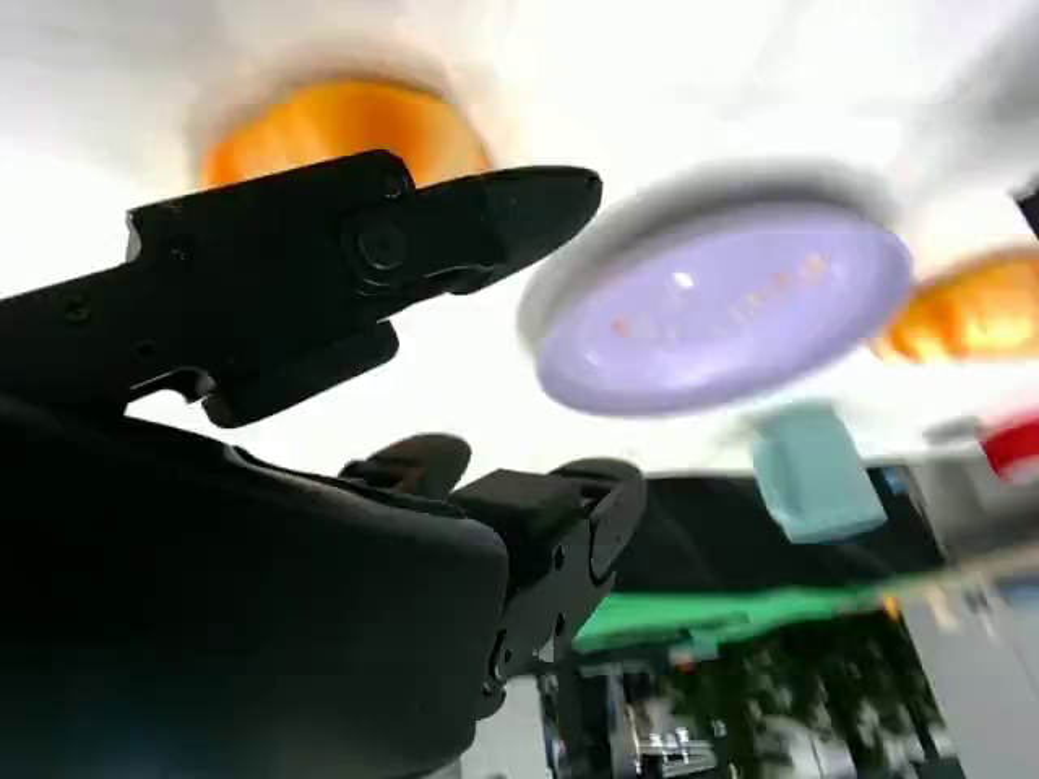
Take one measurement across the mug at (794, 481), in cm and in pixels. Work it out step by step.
Real size ≈ 8.7 cm
Opposite edges: (761, 497), (857, 454)
Apparent size = √((857 − 761)² + (497 − 454)²) = 105 px
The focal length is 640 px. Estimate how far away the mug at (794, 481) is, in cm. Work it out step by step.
Distance from the camera = focal length × real size ÷ apparent size = 640 × 8.7 ÷ 105 = 53.0 cm
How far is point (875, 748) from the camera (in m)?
3.83
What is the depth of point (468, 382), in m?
0.38
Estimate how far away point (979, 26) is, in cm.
23.2
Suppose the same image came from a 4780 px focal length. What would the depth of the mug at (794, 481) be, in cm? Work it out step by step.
Distance from the camera = focal length × real size ÷ apparent size = 4780 × 8.7 ÷ 105 = 396.1 cm
